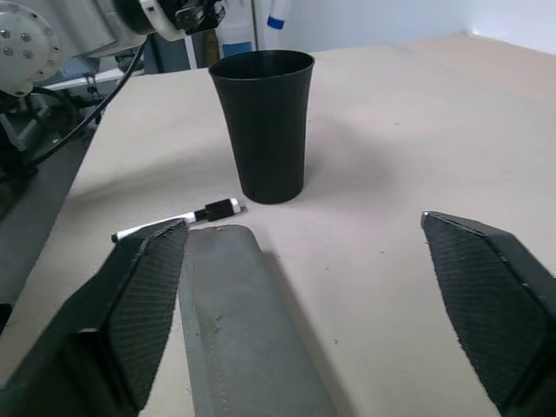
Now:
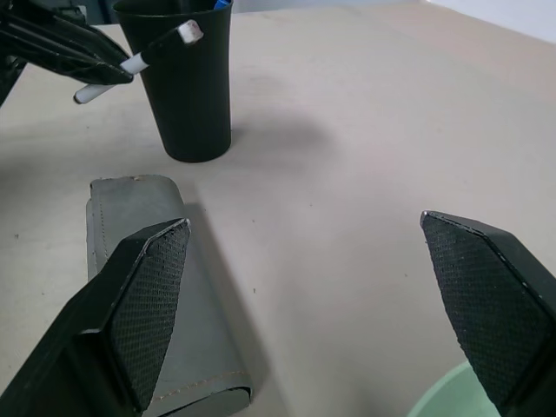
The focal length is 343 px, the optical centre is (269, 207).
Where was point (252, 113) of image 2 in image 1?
[319, 154]
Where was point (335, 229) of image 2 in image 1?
[415, 277]
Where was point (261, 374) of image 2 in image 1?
out of view
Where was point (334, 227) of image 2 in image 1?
[413, 274]
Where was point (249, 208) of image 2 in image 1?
[326, 252]
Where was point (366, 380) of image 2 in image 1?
out of view
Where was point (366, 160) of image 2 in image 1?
[439, 203]
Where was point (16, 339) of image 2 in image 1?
hidden
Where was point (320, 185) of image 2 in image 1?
[394, 229]
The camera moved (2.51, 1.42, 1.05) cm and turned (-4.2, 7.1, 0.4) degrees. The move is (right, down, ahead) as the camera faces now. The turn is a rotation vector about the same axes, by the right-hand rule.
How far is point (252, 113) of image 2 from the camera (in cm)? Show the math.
Match in image 1: (319, 154)
Lens distortion: small
Without the rotation = (319, 154) rotated by (4.2, -7.1, -0.4) degrees = (276, 128)
Disparity in x = 276 - 252 = 24 px
Pixels from centre = 276 - 269 = 7 px
Depth = (focal length * move right - pixels from centre * move ahead) / disparity = (343 * 2.51 - 7 * 1.05) / 24 = (860.93 - 7.35) / 24 = 853.58 / 24 = 35.6 cm
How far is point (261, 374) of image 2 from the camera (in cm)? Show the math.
Match in image 1: out of view, so can't triangulate
Depth by eye ≈ 16.1 cm
